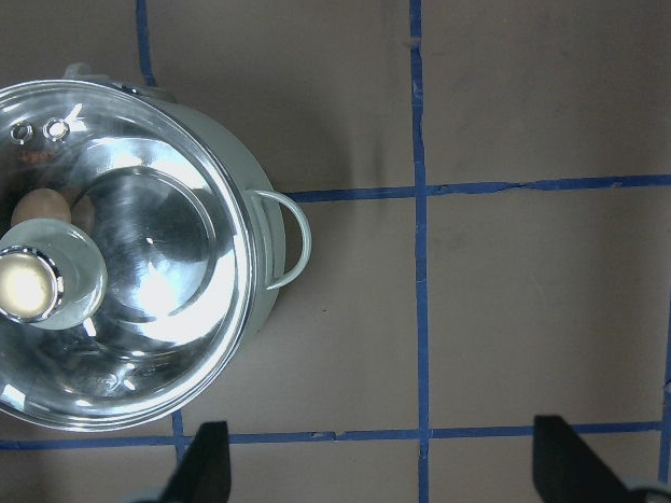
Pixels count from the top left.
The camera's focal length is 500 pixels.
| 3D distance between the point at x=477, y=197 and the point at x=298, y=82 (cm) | 19 |
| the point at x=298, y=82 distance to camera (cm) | 45 |
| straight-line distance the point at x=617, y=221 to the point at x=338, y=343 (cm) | 28 |
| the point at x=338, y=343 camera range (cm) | 49 |
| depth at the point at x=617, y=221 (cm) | 46 |
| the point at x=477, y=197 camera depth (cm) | 46 |
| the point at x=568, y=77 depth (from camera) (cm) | 44 |
